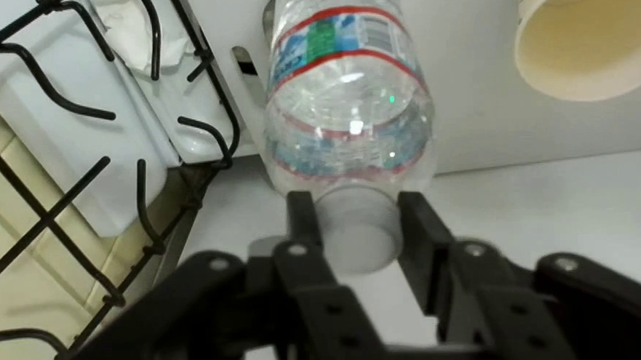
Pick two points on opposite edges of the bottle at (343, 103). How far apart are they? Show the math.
True size: about 5.7 cm
Opposite edges: (266, 105), (431, 101)
Apparent size = sqrt((431 - 266)^2 + (105 - 101)^2) = 165 px
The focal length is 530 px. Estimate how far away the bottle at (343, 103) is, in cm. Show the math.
Distance = focal length * true size / apparent size = 530 * 5.7 / 165 = 18.3 cm
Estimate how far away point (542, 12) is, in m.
0.347
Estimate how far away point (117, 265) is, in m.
0.580
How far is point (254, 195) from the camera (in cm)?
62.0
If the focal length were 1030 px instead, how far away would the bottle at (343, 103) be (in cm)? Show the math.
Distance = focal length * true size / apparent size = 1030 * 5.7 / 165 = 35.6 cm
